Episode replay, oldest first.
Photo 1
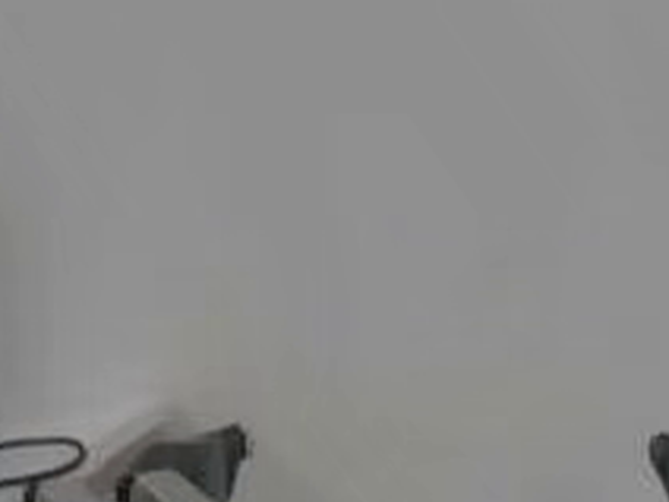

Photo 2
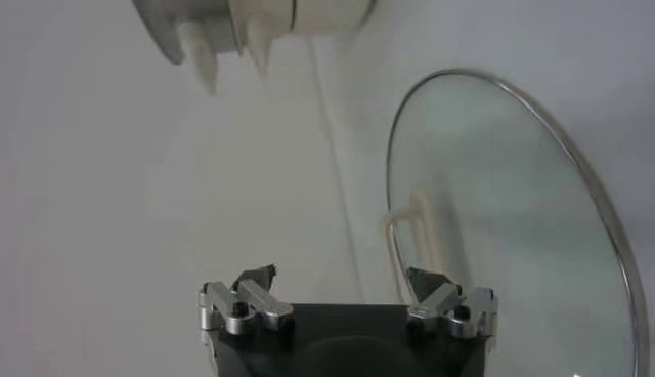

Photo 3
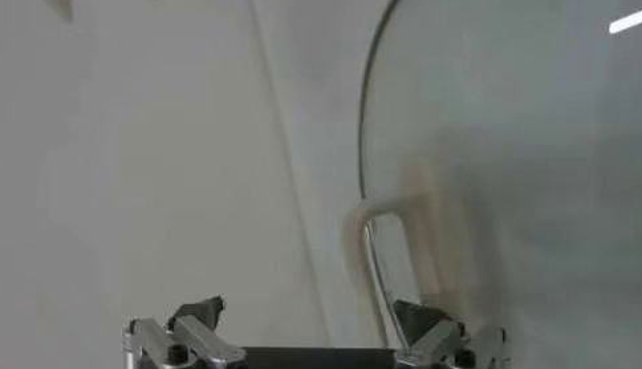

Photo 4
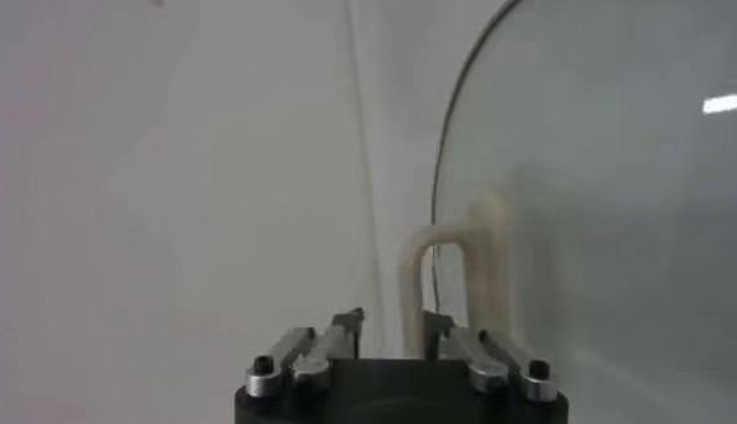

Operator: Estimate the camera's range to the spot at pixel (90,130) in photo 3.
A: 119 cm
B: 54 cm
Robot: B: 54 cm
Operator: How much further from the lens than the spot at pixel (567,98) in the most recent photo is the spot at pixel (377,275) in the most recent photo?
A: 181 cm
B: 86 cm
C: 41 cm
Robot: C: 41 cm
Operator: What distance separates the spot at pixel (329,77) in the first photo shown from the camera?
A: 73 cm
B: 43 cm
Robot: A: 73 cm
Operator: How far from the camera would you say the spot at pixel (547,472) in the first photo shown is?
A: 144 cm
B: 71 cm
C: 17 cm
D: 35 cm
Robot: B: 71 cm
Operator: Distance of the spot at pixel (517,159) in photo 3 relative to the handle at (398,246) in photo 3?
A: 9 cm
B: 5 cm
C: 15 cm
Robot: C: 15 cm
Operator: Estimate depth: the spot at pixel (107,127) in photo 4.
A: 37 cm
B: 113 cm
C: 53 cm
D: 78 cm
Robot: C: 53 cm
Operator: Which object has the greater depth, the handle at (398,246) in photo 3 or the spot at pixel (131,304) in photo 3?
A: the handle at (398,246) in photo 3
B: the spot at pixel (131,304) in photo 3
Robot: B: the spot at pixel (131,304) in photo 3
